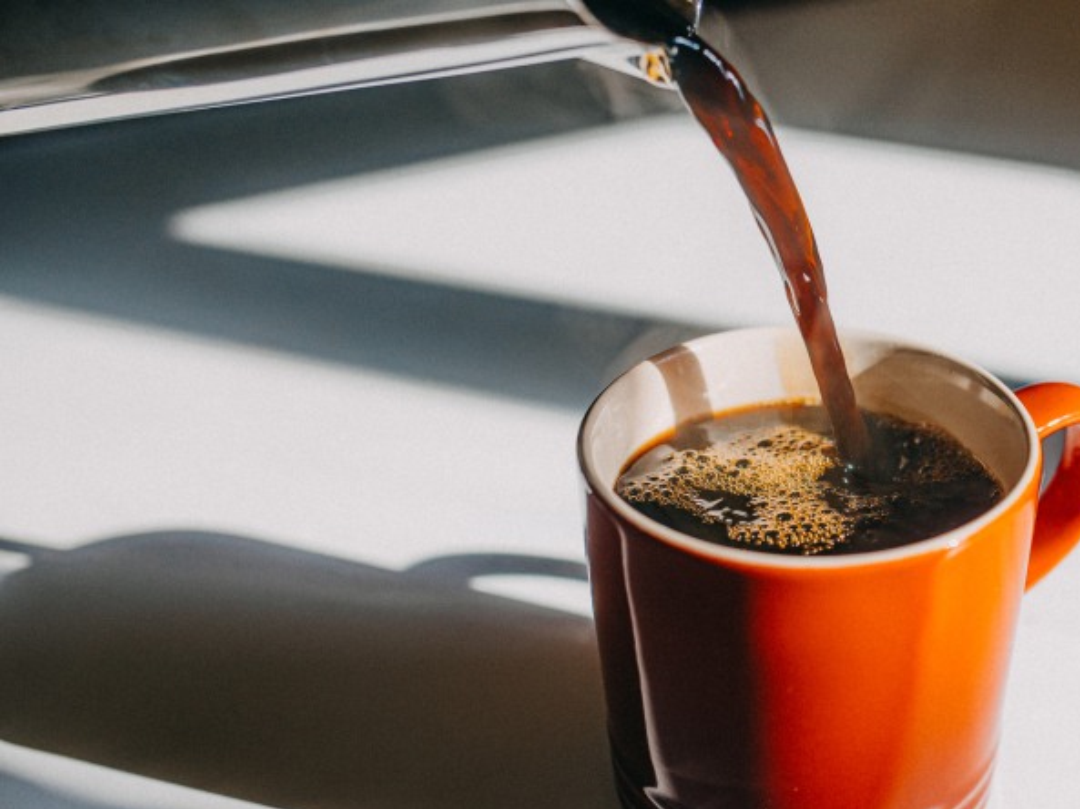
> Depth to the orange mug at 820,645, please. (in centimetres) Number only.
36.4
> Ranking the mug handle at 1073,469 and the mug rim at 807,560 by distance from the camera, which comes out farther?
mug handle
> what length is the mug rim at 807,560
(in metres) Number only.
0.082
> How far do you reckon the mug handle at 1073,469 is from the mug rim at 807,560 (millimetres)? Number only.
94
